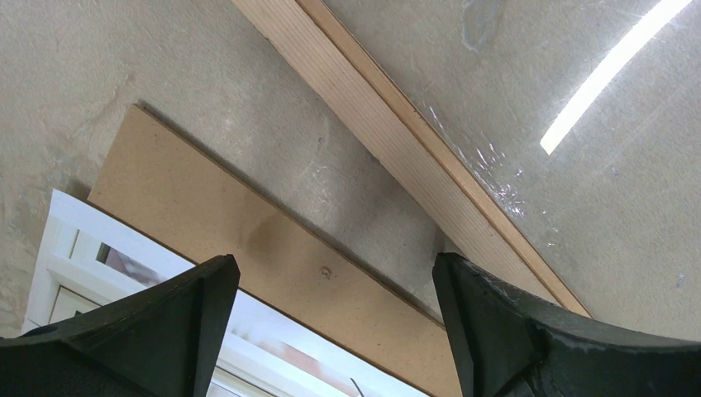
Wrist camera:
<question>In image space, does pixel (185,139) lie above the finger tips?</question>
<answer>Yes.</answer>
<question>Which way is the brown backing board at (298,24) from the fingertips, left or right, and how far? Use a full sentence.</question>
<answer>Seen from the wrist camera, the brown backing board at (298,24) is offset from the fingertips by 12 millimeters left.</answer>
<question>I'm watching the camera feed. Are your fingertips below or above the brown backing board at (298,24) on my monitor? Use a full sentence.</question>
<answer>In the photo, the fingertips are below the brown backing board at (298,24).</answer>
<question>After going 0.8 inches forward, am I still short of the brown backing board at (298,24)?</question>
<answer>Yes</answer>
